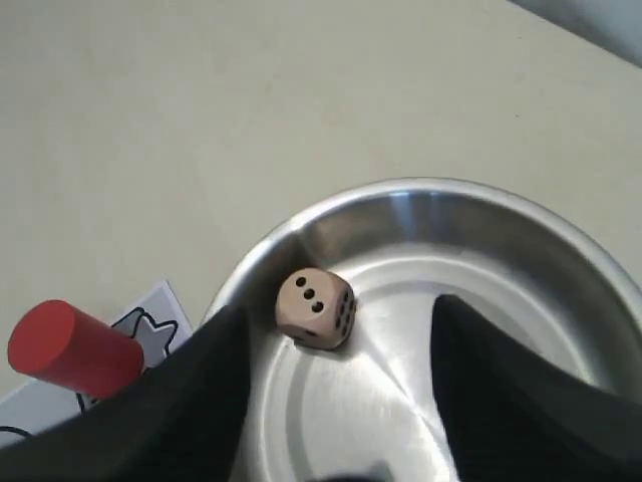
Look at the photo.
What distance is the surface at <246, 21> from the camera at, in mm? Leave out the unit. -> 406
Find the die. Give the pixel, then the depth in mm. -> <316, 308>, 226 mm
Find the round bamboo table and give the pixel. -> no round bamboo table in this image
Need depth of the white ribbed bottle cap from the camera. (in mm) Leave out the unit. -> not visible
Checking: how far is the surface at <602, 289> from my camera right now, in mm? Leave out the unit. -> 184
